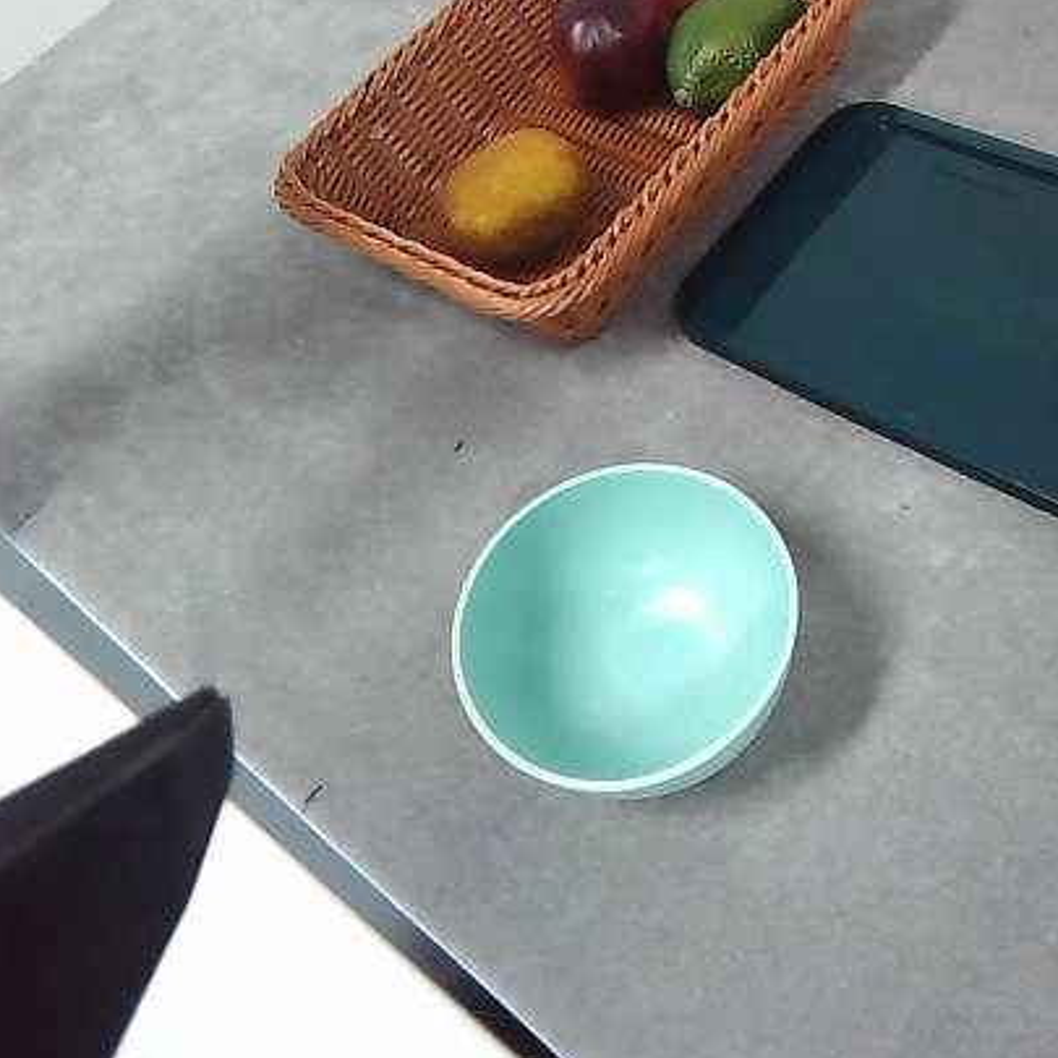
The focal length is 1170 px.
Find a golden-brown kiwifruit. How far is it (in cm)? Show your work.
Pixel: (515, 197)
Opposite edges: (453, 236), (586, 158)
Size in the image = sqrt((586 - 453)**2 + (236 - 158)**2) = 154 px
Real size ~ 7.1 cm
Distance = focal length * real size / size in the image = 1170 * 7.1 / 154 = 53.9 cm
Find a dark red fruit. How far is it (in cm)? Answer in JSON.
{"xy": [609, 37], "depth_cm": 56.1}
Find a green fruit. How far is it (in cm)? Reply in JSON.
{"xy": [735, 37], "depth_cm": 54.8}
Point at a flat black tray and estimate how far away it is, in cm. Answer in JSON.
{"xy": [1048, 327], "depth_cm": 48.4}
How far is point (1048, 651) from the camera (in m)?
0.412
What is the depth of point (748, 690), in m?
0.411
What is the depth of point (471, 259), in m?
0.566
